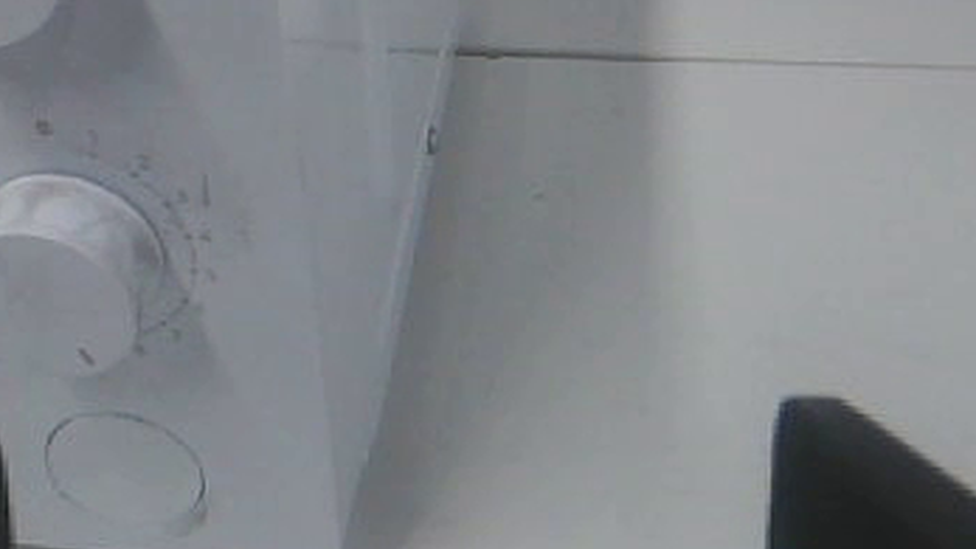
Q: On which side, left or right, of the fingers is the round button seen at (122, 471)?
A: left
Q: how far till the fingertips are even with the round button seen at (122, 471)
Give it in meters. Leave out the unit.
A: 0.160
